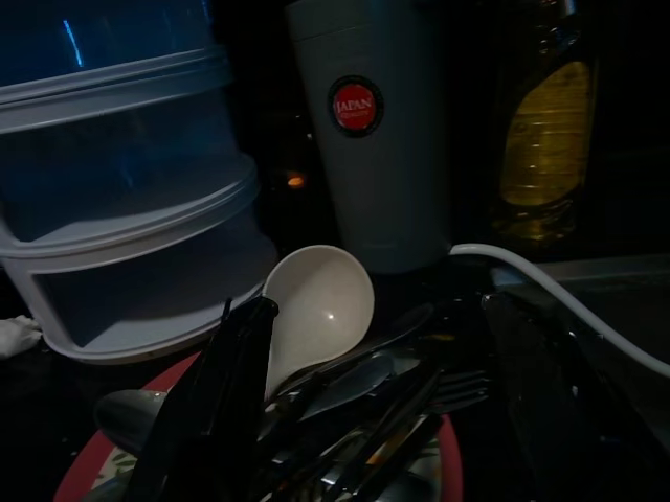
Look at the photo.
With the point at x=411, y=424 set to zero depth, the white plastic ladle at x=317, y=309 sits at 2.3 inches.
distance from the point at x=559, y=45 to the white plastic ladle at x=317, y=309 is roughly 11.5 inches
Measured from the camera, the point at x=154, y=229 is 11.8 inches away.
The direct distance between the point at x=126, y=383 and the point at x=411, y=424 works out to 8.9 inches.
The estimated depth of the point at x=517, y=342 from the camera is 3.6 inches.
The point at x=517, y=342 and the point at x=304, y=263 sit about 7.9 inches from each other.
